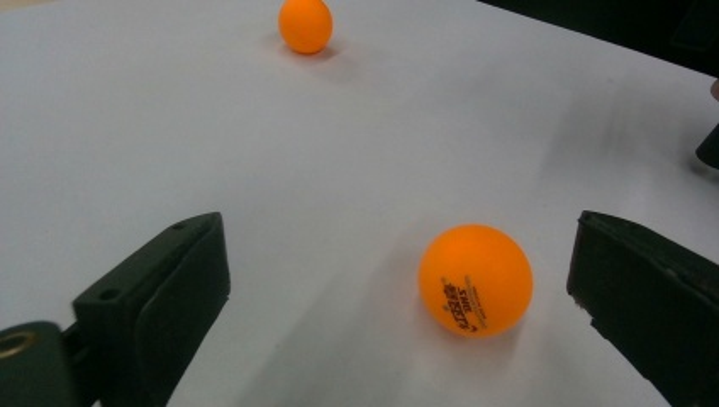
The distance from the camera to pixel x=487, y=285 is 0.119 meters.
The camera sees pixel x=516, y=341 at a depth of 0.144 meters.
Pixel x=562, y=323 lies at a distance from pixel x=63, y=260 of about 0.205 meters.
The range from the camera to pixel x=92, y=226 is 0.158 meters.
The camera sees pixel x=562, y=323 at a depth of 0.152 meters.
